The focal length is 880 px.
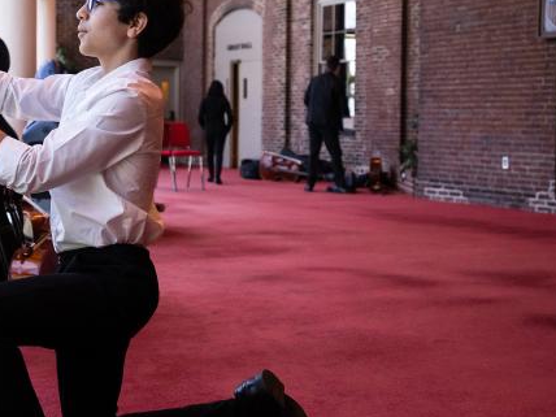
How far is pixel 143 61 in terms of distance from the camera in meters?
1.98

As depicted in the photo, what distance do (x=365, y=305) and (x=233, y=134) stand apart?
10828 millimetres

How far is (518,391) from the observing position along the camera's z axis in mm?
2884

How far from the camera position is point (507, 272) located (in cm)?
515

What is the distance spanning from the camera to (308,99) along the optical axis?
34.8 ft

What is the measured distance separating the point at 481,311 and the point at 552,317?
1.00 ft

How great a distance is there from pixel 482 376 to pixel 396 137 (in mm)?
8052

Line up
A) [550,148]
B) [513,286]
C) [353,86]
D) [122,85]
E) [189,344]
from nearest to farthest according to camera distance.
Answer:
[122,85] → [189,344] → [513,286] → [550,148] → [353,86]

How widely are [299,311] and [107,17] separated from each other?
90.3 inches

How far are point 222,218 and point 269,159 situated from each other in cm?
494

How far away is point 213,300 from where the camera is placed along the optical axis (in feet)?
13.6

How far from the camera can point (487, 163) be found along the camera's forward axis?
918 centimetres

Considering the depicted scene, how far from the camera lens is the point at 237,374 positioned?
2.99 meters

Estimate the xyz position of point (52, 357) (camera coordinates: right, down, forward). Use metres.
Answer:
(-0.81, 0.53, 3.15)

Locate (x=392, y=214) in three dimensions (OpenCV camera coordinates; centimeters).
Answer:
(107, 5, 828)

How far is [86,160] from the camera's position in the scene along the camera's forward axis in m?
1.77

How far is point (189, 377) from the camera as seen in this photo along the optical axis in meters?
2.94

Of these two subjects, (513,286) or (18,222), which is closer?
(18,222)

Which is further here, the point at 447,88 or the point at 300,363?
the point at 447,88

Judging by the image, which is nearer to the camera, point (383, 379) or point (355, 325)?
point (383, 379)

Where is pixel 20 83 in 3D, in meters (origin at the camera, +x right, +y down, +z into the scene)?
(-0.65, -0.32, 2.18)

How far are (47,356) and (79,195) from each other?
4.82ft

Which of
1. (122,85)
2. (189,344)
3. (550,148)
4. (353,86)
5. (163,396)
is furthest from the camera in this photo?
(353,86)
